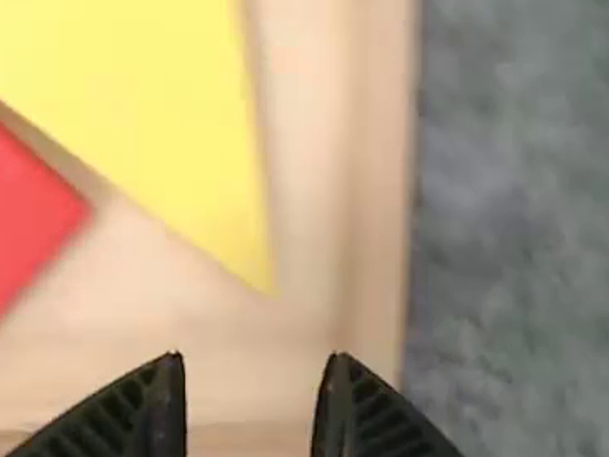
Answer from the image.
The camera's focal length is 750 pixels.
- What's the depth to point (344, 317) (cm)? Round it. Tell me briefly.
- Estimated at 17 centimeters.
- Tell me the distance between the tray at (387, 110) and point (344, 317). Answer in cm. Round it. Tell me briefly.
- About 5 centimeters, straight-line.
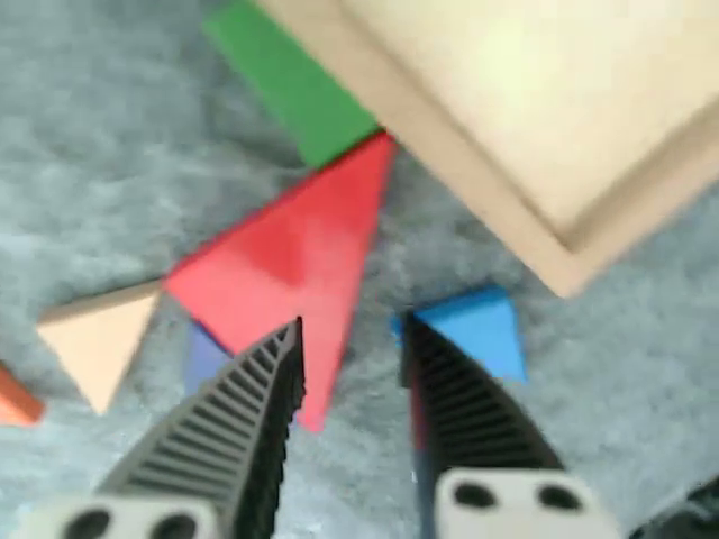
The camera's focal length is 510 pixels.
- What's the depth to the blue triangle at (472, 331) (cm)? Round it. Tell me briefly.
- Estimated at 15 centimeters.
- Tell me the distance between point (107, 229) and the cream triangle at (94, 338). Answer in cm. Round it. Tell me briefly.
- About 3 centimeters, straight-line.
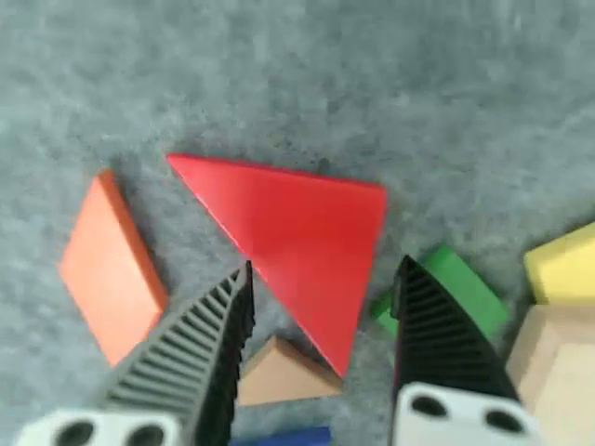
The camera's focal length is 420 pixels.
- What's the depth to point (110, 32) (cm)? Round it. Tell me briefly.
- Estimated at 12 centimeters.
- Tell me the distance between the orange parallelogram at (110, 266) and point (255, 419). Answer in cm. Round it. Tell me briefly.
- About 8 centimeters, straight-line.
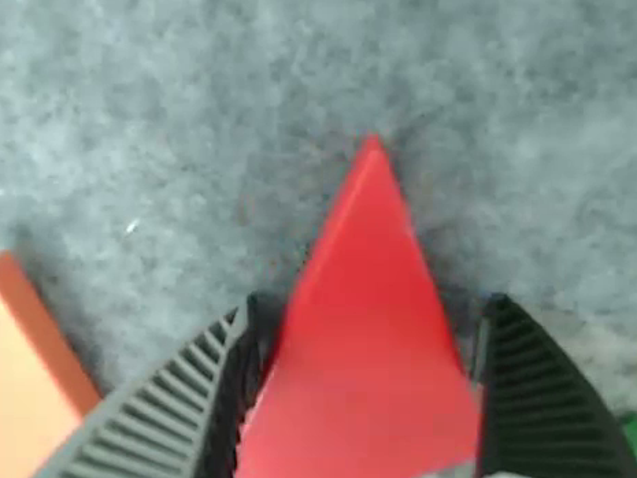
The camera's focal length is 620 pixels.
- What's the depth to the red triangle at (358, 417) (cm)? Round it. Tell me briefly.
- Estimated at 12 centimeters.
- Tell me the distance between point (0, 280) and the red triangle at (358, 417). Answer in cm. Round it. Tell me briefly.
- About 7 centimeters, straight-line.
